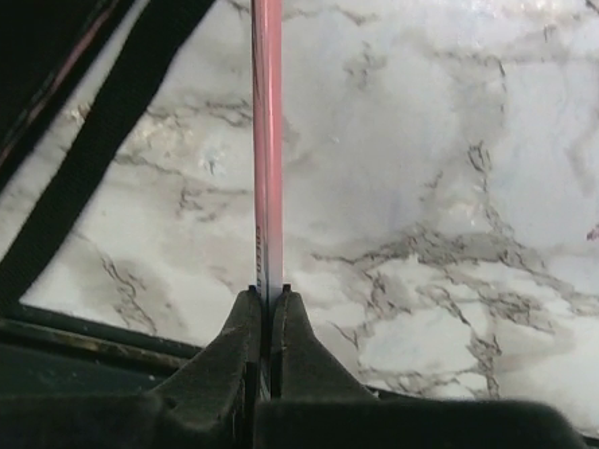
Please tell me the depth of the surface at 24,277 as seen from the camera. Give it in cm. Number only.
22.7

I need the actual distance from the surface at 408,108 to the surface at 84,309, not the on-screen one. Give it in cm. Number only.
16.5

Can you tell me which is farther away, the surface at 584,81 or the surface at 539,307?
surface at 539,307

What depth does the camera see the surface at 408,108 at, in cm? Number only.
21.0

